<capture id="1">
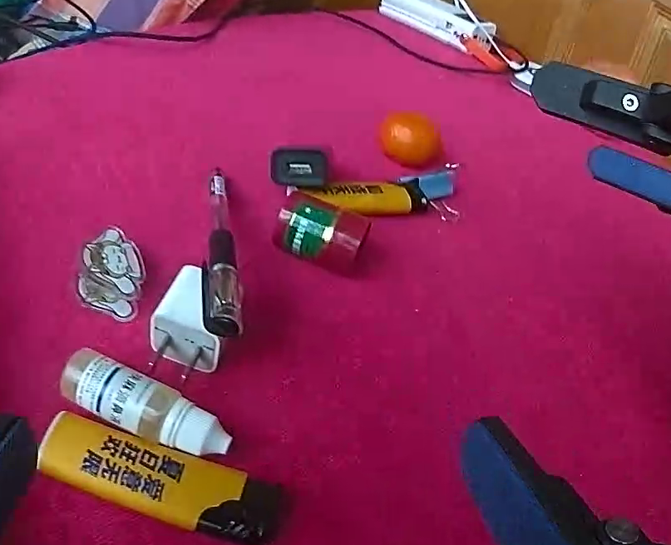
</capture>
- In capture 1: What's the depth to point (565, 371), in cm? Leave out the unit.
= 23.5
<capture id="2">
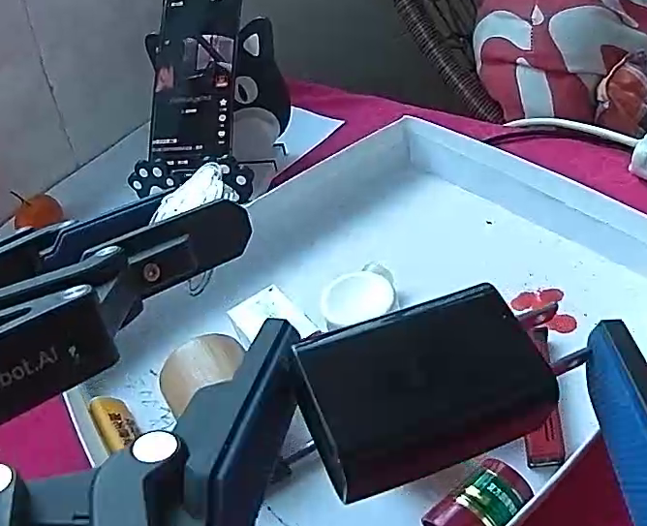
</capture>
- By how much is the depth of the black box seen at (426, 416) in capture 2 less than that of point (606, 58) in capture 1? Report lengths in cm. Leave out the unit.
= 42.9
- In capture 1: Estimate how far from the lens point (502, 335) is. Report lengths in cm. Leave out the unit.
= 24.3
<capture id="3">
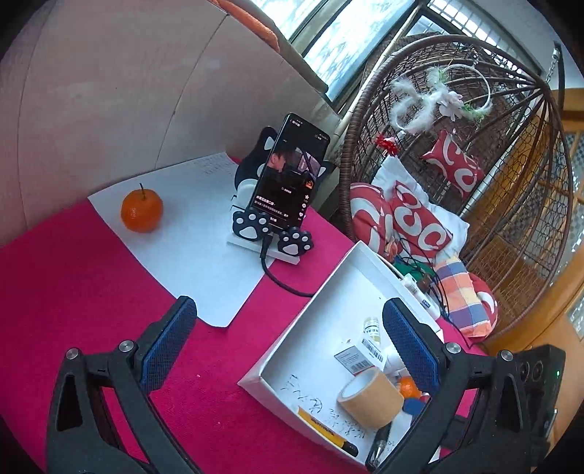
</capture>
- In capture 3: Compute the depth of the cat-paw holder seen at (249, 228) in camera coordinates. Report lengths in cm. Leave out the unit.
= 24.9
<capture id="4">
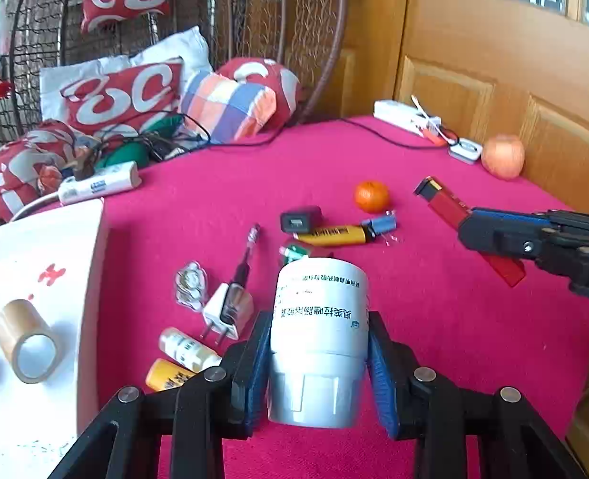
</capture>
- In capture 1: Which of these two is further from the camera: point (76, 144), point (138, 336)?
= point (76, 144)
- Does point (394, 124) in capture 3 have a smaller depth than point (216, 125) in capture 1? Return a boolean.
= False
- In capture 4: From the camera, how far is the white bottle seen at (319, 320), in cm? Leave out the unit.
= 9.1
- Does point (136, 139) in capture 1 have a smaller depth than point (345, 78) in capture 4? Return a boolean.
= True
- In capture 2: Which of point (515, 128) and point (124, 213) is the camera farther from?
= point (515, 128)
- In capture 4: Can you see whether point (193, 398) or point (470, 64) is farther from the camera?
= point (470, 64)
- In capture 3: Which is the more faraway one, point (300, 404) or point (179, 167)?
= point (179, 167)
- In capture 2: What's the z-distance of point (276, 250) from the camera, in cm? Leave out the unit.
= 40.1
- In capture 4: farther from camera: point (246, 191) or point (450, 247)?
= point (246, 191)
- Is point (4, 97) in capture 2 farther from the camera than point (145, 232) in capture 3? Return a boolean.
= True
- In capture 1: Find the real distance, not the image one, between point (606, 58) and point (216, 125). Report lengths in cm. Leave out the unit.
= 49.4
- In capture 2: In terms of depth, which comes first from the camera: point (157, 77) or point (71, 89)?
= point (157, 77)
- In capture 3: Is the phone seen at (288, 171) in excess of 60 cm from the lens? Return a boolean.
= False
